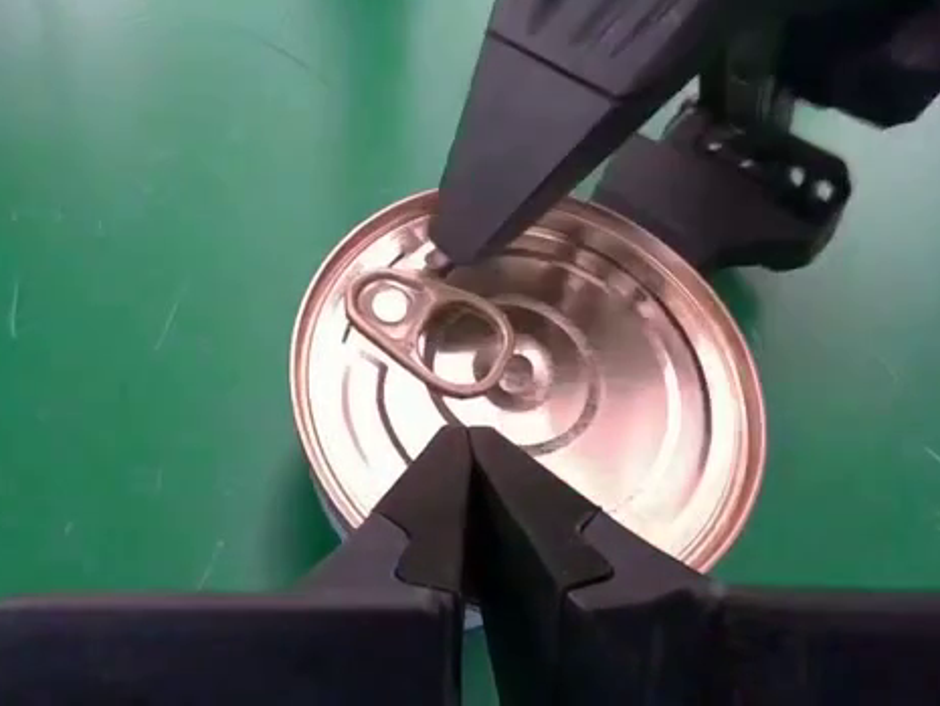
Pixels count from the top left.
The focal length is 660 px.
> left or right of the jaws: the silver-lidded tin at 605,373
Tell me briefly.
The silver-lidded tin at 605,373 lies to the gripper's right.
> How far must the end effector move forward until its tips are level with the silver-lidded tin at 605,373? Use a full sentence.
Only counting the approach direction, the silver-lidded tin at 605,373 is forward of the fingertip plane by 1.5 cm.
